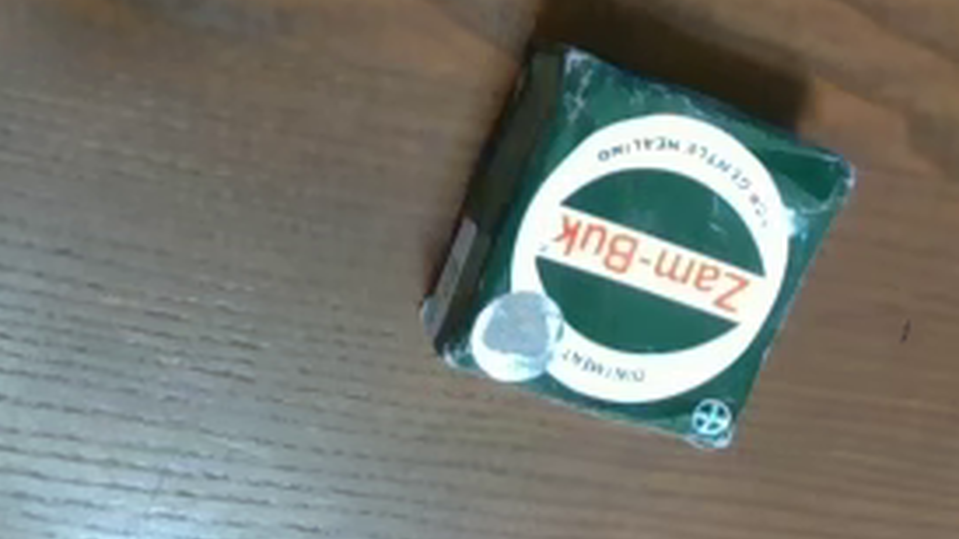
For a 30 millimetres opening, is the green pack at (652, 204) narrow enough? No.
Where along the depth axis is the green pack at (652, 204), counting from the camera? Roughly 21 centimetres.
